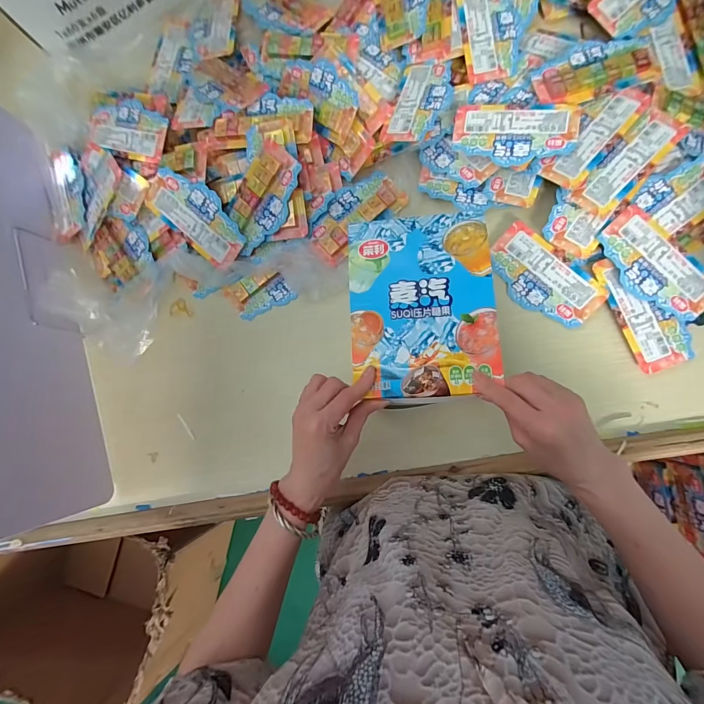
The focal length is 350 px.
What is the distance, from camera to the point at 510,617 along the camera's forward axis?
0.697ft

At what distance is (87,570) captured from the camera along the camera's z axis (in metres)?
1.13

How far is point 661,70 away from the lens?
1.364 ft

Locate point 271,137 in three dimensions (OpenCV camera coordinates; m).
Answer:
(-0.100, -0.271, 0.451)

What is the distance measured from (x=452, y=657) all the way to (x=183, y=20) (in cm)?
83.9

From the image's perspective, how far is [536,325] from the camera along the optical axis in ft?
1.44

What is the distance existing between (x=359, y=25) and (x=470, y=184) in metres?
0.30

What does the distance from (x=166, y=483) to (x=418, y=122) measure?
581mm

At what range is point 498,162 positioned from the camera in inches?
16.90

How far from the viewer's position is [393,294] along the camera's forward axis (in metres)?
0.38

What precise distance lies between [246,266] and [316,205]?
0.13 meters

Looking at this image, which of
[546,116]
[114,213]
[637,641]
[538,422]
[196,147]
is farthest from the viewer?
[114,213]

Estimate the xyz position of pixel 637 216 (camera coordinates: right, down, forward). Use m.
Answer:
(0.344, -0.163, 0.402)

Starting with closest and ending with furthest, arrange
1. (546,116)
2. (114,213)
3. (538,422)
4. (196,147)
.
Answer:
(538,422) → (546,116) → (196,147) → (114,213)

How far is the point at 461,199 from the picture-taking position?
458 millimetres

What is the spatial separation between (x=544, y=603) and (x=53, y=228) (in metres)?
0.72

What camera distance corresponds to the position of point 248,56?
53.4 centimetres

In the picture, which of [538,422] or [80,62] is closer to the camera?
[538,422]

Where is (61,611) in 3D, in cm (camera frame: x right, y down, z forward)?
(-85.5, 76.7, 111.2)

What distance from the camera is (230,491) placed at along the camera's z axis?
1.602ft

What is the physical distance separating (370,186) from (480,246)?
20.2 cm

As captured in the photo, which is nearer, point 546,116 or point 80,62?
point 546,116

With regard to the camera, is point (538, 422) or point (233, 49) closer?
point (538, 422)
